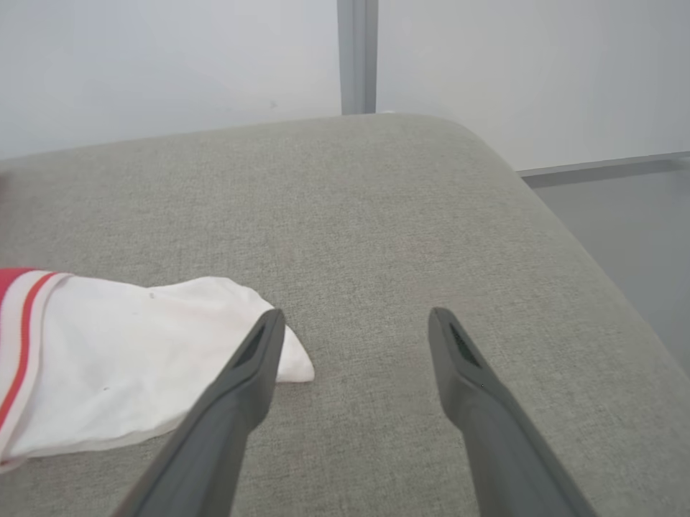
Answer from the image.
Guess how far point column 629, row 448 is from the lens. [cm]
16.5 cm
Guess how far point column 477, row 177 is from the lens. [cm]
32.0 cm
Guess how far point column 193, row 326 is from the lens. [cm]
16.7 cm
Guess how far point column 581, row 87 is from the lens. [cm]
69.1 cm
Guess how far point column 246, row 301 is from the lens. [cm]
18.3 cm
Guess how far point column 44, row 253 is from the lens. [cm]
23.4 cm
